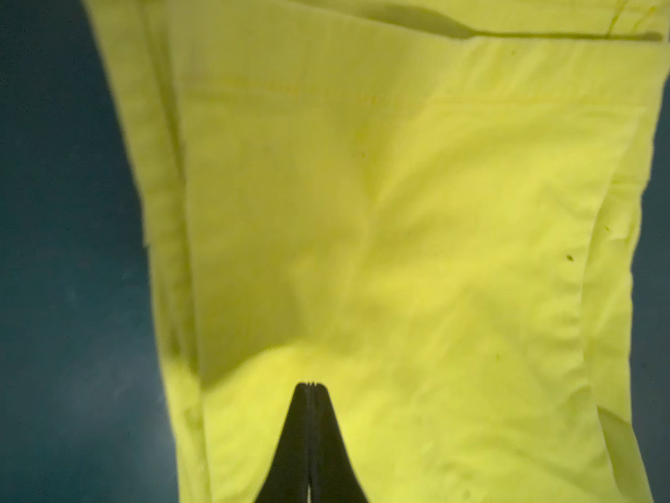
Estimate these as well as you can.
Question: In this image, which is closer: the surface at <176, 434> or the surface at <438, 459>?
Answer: the surface at <176, 434>

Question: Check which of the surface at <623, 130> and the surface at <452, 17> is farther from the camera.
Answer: the surface at <623, 130>

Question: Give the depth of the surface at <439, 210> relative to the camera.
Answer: 0.116 m

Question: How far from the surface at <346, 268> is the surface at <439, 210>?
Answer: 0.043 m

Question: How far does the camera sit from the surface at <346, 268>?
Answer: 0.111 m

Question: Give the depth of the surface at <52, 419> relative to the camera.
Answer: 0.111 m

